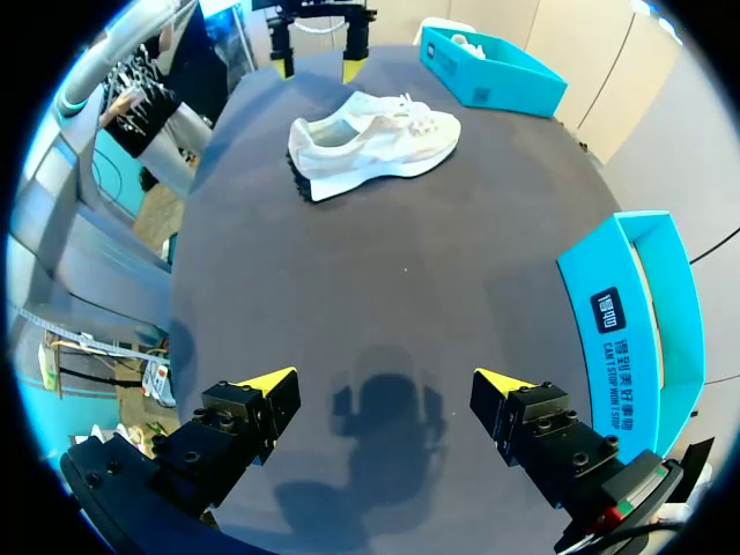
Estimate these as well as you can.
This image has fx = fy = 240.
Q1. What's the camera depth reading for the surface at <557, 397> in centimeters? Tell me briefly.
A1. 6.6 centimeters.

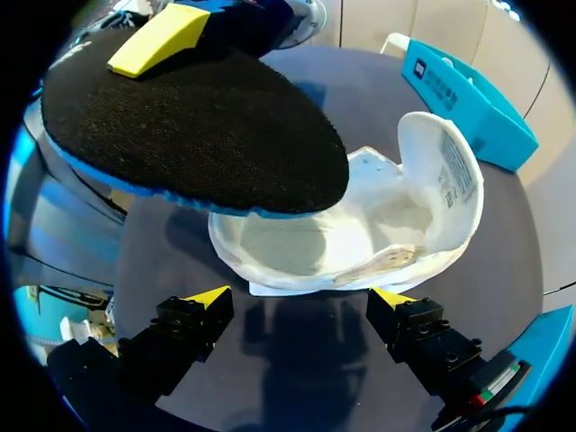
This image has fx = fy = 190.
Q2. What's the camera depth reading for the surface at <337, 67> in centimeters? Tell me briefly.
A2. 39.9 centimeters.

